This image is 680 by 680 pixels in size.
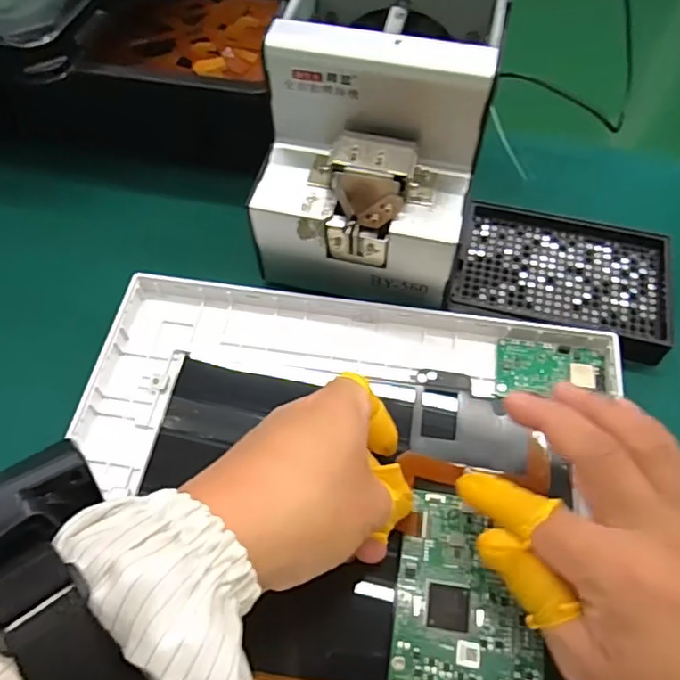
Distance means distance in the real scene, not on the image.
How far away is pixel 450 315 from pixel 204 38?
1.237 ft

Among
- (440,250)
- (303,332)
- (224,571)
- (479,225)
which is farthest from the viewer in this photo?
(479,225)

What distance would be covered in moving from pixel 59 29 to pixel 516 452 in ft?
1.264

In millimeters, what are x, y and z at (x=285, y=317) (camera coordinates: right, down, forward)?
(-35, -15, 374)

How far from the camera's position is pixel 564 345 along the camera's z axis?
359 millimetres

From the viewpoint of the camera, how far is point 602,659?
0.228m

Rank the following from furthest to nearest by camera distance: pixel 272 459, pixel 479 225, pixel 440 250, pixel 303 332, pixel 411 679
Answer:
pixel 479 225 > pixel 303 332 > pixel 440 250 > pixel 411 679 > pixel 272 459

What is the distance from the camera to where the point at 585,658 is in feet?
0.762

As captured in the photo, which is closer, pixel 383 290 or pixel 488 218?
pixel 383 290

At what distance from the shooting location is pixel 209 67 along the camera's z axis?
0.510m

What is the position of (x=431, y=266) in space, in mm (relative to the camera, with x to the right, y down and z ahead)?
(55, -44, 344)

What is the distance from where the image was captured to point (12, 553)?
7.64 inches

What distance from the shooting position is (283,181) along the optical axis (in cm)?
34.0

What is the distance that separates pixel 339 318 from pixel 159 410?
0.122m

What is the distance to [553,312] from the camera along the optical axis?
377 mm

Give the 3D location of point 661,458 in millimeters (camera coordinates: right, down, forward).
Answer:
(135, 50, 246)

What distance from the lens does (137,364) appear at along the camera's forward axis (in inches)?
14.16

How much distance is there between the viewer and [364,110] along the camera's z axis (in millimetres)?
325

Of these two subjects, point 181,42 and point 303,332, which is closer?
point 303,332

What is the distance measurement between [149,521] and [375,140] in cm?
23.5

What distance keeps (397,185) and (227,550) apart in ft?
0.694

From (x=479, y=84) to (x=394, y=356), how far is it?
160mm

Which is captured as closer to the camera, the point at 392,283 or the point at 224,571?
the point at 224,571
